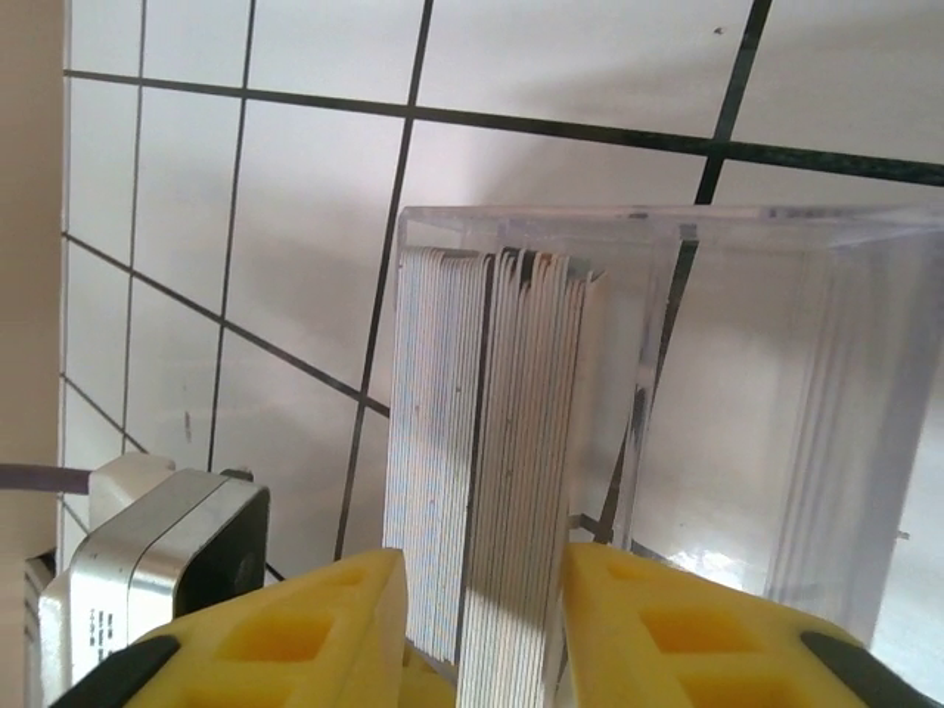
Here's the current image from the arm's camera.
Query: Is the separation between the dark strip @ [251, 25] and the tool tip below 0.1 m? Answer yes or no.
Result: No
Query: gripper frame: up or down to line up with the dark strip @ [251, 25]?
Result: Up
